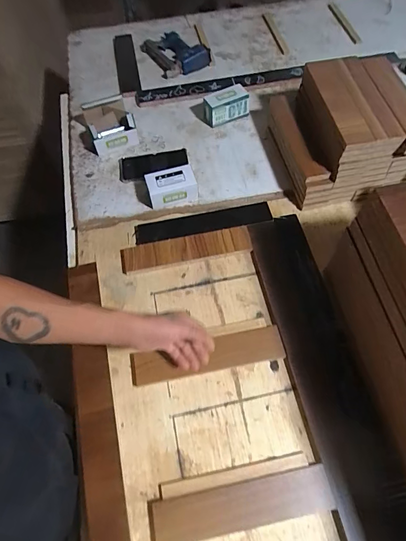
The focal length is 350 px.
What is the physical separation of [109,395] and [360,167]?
0.673 m

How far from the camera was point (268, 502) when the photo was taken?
1.722 ft

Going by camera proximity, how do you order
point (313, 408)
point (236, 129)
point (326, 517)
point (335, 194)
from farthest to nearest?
1. point (236, 129)
2. point (335, 194)
3. point (313, 408)
4. point (326, 517)

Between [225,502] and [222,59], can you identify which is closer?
[225,502]

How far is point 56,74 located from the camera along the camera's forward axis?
160.9cm

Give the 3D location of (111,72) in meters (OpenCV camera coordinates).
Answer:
(-0.269, -0.585, 1.034)

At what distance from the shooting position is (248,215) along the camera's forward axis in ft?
2.593

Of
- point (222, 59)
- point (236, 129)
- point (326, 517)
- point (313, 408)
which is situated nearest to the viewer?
point (326, 517)

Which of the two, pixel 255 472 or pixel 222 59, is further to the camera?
pixel 222 59

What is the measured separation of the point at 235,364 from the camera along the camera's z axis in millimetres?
636

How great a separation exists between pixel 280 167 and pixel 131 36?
648 mm

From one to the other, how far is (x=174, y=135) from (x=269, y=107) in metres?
0.250

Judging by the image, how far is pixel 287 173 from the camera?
2.783 ft

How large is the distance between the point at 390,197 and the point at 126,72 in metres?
0.847

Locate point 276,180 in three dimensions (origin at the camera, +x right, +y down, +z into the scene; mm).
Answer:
(180, -222, 861)

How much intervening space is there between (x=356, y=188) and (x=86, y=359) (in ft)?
2.212

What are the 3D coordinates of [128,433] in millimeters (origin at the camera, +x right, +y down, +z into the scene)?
(-125, 273, 586)

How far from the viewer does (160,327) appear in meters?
0.517

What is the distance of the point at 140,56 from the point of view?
1.059 meters

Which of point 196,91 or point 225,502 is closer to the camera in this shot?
point 225,502

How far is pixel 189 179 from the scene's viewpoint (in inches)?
30.89

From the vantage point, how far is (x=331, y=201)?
0.799 meters

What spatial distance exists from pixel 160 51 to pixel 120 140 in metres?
0.382
